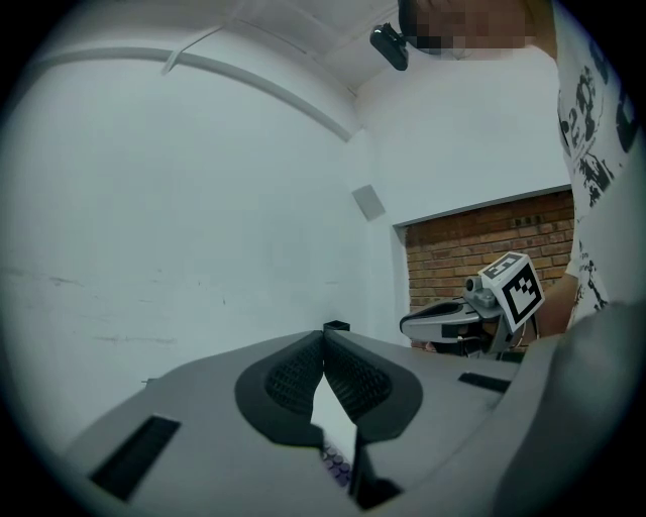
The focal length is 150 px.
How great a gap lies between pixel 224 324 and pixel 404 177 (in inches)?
50.40

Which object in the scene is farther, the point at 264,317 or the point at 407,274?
the point at 407,274

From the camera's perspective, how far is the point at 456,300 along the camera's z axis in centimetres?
19.8

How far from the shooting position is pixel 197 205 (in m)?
0.407

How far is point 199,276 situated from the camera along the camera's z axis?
1.306 feet

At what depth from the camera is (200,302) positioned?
390 mm

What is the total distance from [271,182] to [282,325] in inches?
23.71

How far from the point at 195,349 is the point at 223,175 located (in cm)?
61.3

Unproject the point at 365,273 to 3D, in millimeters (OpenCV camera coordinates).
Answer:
(274, 102, 981)

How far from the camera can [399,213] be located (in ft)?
3.098

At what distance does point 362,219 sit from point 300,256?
0.595m

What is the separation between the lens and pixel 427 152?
801 mm

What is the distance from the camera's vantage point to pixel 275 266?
57.8 cm

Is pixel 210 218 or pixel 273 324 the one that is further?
pixel 273 324

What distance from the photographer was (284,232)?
622 mm

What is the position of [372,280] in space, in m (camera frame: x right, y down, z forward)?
(0.331, 0.153, 1.005)

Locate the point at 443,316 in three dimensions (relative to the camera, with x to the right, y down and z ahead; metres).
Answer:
(0.160, 0.079, 0.166)

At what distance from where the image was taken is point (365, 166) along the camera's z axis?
36.43 inches

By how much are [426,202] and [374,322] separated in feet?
2.809

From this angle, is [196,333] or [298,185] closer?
[196,333]

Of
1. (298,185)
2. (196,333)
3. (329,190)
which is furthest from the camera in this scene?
(329,190)

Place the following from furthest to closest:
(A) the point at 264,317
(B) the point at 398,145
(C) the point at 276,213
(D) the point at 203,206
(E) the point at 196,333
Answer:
(B) the point at 398,145
(C) the point at 276,213
(A) the point at 264,317
(D) the point at 203,206
(E) the point at 196,333

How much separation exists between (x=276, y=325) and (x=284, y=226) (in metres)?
0.403
